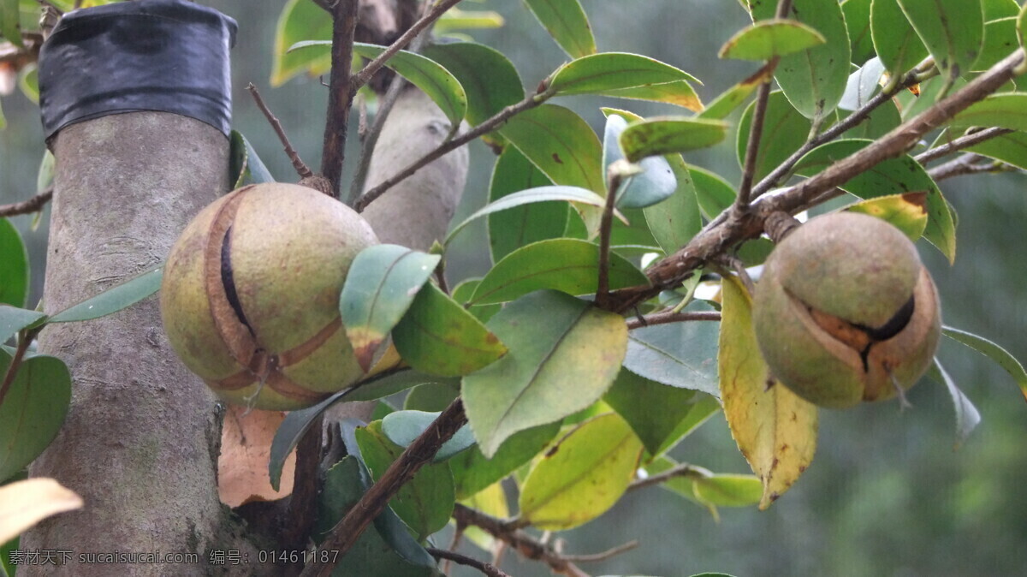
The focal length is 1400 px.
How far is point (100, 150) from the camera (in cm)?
33.3
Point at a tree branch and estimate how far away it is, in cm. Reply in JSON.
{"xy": [388, 488], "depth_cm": 28.7}
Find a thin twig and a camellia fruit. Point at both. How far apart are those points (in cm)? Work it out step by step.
Thin twig: at (450, 148), depth ≈ 32.5 cm
Camellia fruit: at (265, 295), depth ≈ 24.8 cm
Offset in the image plane ≈ 4.5 cm
Depth offset = 32.5 - 24.8 = 7.7 cm
Distance = sqrt(offset in the image plane^2 + depth offset^2) = sqrt(4.5^2 + 7.7^2) = 8.9 cm
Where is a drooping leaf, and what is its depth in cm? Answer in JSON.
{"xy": [761, 407], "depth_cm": 27.4}
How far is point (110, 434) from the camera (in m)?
0.300
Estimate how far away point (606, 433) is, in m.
0.384
